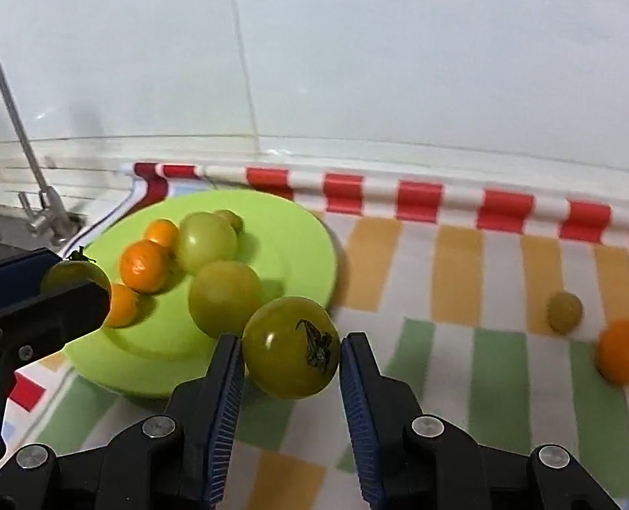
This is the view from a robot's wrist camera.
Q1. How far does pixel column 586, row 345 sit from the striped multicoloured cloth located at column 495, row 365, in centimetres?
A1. Around 7.2 cm.

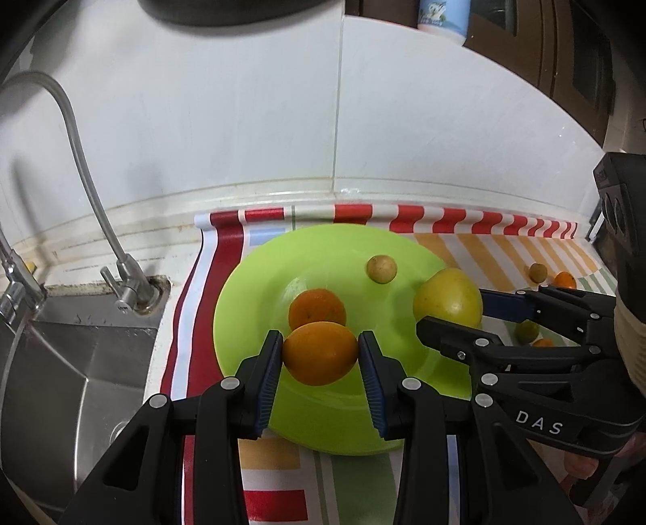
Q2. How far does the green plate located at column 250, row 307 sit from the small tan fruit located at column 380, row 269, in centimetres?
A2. Around 11.6 cm.

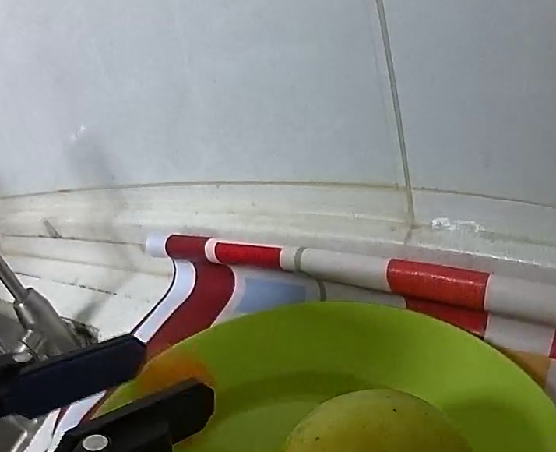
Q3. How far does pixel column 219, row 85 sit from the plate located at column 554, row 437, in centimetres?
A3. Around 20.5 cm.

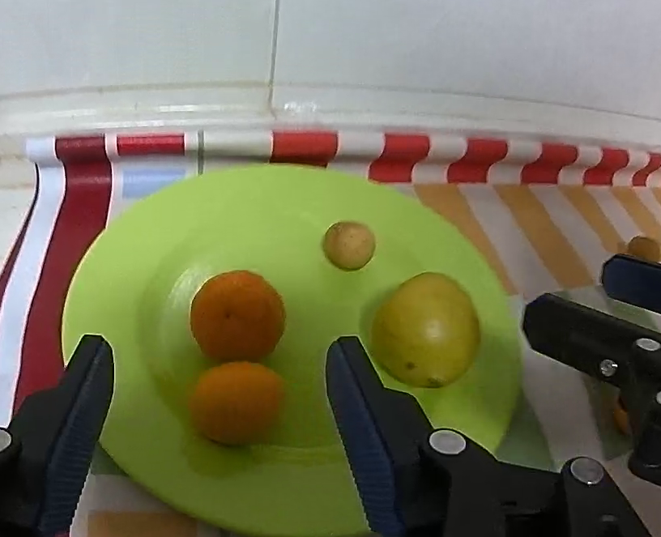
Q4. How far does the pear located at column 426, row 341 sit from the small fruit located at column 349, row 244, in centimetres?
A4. Around 7.9 cm.

